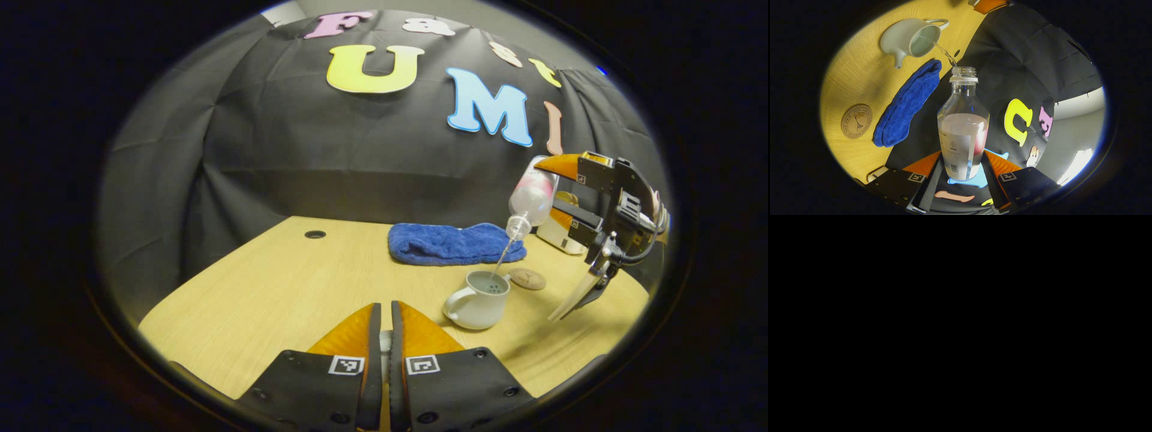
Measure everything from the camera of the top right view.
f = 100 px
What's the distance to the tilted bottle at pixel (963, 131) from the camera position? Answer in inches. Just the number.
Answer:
3.2
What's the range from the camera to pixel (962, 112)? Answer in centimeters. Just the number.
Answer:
8.6
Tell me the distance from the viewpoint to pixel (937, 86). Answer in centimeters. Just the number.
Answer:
52.6
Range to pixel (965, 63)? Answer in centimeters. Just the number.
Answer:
57.9
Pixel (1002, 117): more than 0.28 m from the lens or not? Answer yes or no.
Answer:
yes
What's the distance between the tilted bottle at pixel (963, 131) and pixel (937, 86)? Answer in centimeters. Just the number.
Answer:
49.9
